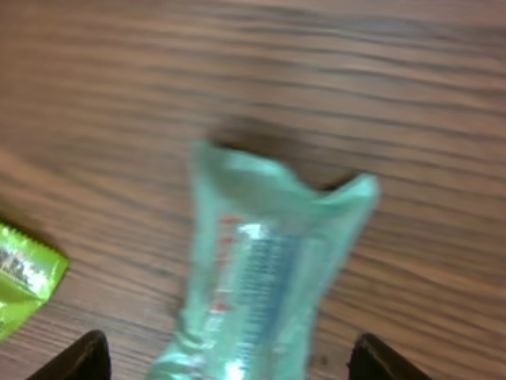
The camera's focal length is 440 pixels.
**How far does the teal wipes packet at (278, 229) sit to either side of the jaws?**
2.0 cm right

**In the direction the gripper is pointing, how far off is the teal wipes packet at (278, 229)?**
8.0 cm

